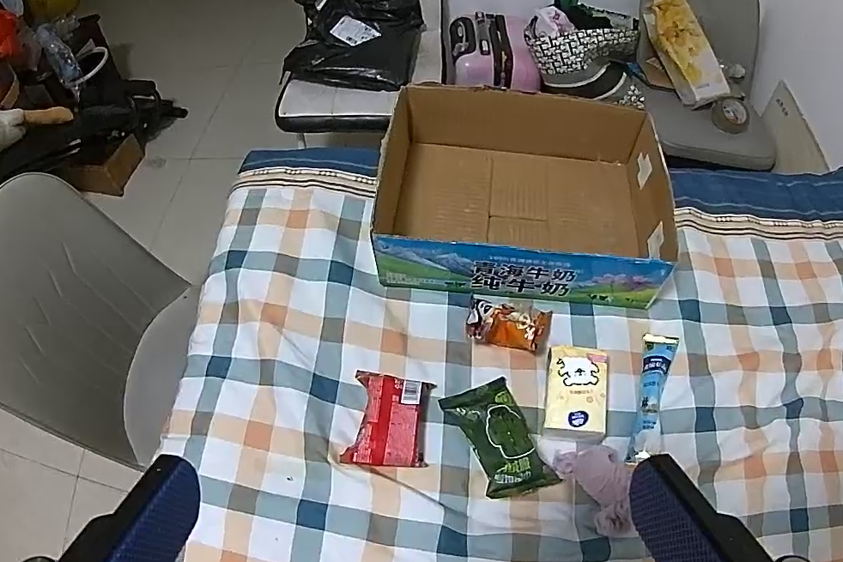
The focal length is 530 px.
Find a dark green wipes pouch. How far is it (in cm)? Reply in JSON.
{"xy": [486, 412], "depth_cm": 51.0}
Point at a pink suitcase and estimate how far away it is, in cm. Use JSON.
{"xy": [491, 51], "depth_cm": 123.7}
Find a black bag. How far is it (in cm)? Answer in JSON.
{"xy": [362, 40], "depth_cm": 127.0}
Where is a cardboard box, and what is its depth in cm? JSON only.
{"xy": [543, 195], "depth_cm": 68.5}
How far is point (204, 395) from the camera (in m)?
0.56
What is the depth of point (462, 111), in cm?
67.3
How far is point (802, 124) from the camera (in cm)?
103.7
